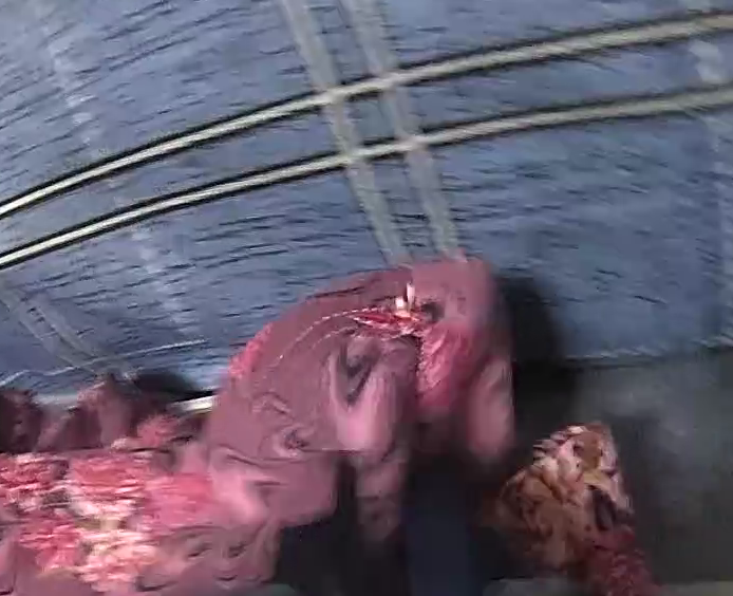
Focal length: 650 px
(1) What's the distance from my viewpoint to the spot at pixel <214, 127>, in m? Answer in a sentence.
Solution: The range from the camera to the spot at pixel <214, 127> is 0.152 m.
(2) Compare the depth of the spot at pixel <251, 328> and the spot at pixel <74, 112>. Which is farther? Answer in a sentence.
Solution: Between the spot at pixel <251, 328> and the spot at pixel <74, 112>, the more distant from the lens is the spot at pixel <251, 328>.
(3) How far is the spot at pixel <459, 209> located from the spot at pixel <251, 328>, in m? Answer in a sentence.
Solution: From the spot at pixel <459, 209> to the spot at pixel <251, 328> it is 0.072 m.
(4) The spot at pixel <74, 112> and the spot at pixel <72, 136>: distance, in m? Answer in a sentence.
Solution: Measured point to point, the spot at pixel <74, 112> and the spot at pixel <72, 136> are 0.007 m apart.
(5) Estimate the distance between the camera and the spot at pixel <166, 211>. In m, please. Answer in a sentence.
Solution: The spot at pixel <166, 211> appears at a camera distance of 0.169 m.
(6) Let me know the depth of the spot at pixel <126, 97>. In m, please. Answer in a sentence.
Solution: Looking through the camera, the spot at pixel <126, 97> is about 0.153 m away.
